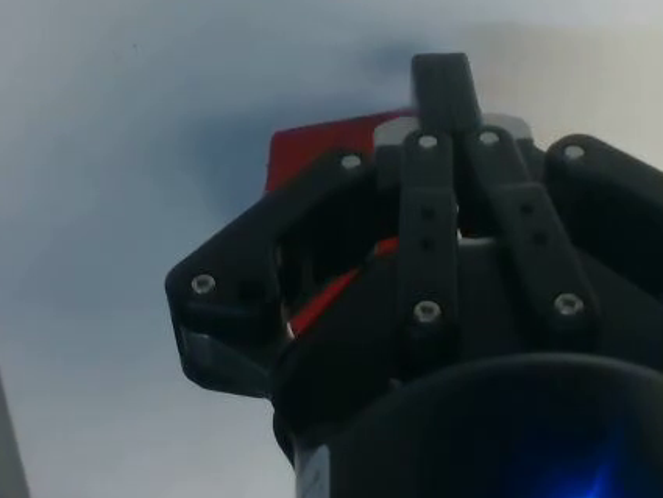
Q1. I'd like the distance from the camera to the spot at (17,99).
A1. About 29.9 cm

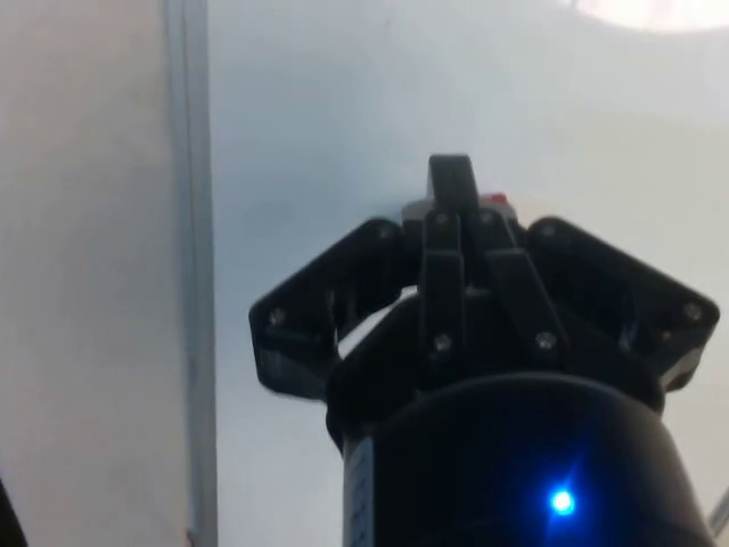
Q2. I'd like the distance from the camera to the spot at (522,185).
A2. About 36.4 cm

